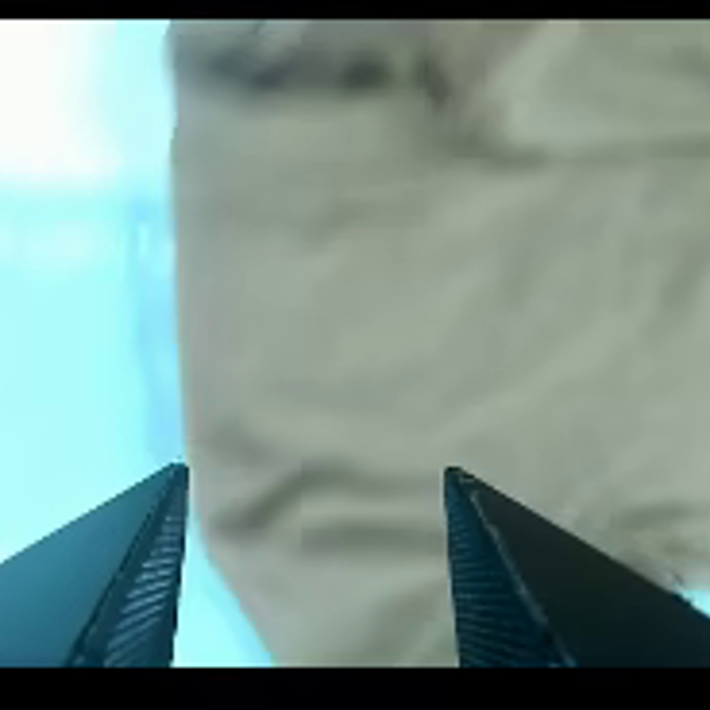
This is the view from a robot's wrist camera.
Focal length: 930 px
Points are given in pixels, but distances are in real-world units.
As the crow flies, the spot at pixel (708, 376) to the spot at pixel (218, 306) is 19.4 centimetres.
As the crow flies, the spot at pixel (299, 546) to the spot at pixel (704, 268) is 17.1 centimetres.
As the crow flies, the spot at pixel (295, 167) to the spot at pixel (268, 299) is 4.1 centimetres.
Seen from the camera, the spot at pixel (615, 484) lies at a depth of 37.4 centimetres.
The z-distance from the camera to the spot at pixel (268, 299) is 26.9 centimetres.
The z-distance from the camera to the spot at pixel (708, 376) is 35.2 centimetres.
Between the spot at pixel (299, 546) and the spot at pixel (218, 306), the lens is nearest to the spot at pixel (218, 306).
The z-distance from the camera to the spot at pixel (295, 167) is 24.6 centimetres.
